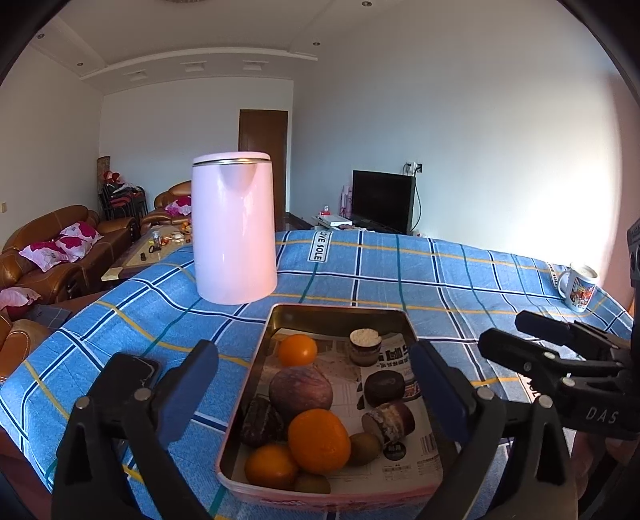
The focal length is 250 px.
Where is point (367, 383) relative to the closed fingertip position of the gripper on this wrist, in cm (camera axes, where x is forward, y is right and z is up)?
(6.9, 4.9, -6.3)

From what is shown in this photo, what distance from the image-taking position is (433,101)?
1295mm

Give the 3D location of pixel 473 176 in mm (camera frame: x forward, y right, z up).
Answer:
(1204, 1008, 611)

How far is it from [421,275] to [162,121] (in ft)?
14.583

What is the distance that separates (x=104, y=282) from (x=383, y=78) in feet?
8.978

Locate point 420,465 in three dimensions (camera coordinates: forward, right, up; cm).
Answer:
(13.2, 8.3, -14.8)

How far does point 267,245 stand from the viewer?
36.5 centimetres

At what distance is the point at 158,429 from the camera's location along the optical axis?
0.052 meters

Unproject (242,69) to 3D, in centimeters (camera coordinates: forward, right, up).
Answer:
(284.3, -116.7, 337.3)

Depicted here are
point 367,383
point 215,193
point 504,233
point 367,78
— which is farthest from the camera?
point 367,78

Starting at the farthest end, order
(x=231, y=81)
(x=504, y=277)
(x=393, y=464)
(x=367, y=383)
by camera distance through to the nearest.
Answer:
(x=231, y=81) → (x=504, y=277) → (x=367, y=383) → (x=393, y=464)

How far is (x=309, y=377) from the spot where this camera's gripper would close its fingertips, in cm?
5.5

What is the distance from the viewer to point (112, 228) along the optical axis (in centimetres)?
234.0

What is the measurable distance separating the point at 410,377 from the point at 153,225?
3.503 m

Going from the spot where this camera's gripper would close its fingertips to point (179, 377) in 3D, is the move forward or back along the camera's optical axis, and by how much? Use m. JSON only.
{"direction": "back", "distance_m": 0.057}

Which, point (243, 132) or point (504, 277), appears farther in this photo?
point (243, 132)

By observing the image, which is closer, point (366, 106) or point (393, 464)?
point (393, 464)

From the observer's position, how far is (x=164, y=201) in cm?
309.6

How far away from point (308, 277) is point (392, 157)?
6.170 feet

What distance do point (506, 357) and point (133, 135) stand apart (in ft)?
15.426

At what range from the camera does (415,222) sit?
174.9 cm

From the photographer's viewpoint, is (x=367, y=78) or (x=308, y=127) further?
(x=308, y=127)

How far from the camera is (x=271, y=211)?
35.9 centimetres

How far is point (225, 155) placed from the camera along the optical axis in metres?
0.275

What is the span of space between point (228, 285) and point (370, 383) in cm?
23.9

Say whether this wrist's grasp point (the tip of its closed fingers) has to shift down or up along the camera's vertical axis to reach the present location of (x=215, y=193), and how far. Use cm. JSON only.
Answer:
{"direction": "up", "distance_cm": 14.0}

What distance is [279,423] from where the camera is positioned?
15.3 centimetres
